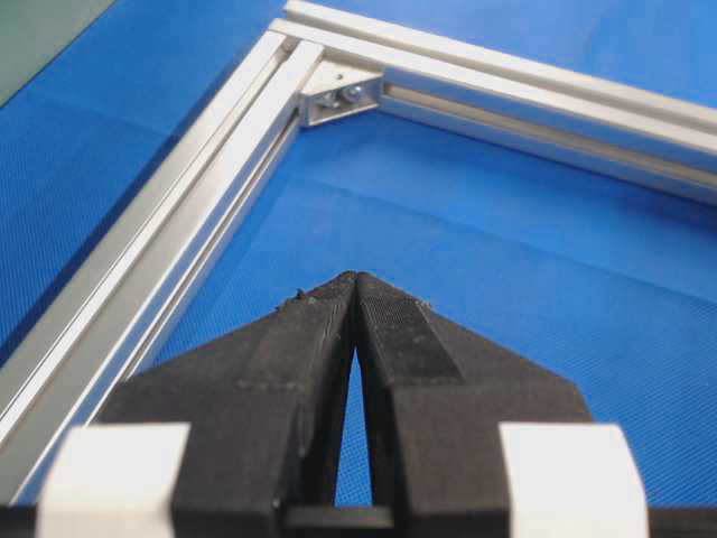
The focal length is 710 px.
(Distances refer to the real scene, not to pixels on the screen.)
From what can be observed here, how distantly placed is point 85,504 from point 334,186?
0.25 m

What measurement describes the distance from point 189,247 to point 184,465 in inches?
7.58

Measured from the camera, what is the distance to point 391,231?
0.29 metres

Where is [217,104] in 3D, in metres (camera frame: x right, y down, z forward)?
(-0.054, -0.068, 0.302)

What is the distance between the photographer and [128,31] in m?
0.37

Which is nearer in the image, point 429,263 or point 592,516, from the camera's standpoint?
point 592,516

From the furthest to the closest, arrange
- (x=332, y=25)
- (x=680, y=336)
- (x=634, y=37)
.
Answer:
1. (x=634, y=37)
2. (x=332, y=25)
3. (x=680, y=336)

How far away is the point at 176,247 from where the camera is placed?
0.25 m

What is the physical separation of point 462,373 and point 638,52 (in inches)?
14.08

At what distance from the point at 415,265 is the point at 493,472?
0.22m

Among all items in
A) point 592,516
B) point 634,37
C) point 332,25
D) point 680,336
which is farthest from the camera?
point 634,37

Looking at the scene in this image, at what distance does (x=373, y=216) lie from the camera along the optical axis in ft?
0.98

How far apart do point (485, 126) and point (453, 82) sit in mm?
26

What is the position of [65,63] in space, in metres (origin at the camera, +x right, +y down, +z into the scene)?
(-0.139, -0.100, 0.353)

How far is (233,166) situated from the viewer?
0.28 meters

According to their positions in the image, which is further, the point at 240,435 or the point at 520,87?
the point at 520,87

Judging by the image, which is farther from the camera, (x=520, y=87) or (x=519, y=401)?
(x=520, y=87)

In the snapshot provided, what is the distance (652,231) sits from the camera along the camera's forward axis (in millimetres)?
305

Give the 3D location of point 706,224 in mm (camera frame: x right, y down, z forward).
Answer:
(157, -17, 309)

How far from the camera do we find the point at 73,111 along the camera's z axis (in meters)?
0.33

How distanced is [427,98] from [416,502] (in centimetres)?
27.6

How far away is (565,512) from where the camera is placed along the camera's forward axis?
0.06 metres

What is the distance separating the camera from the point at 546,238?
29.6 centimetres
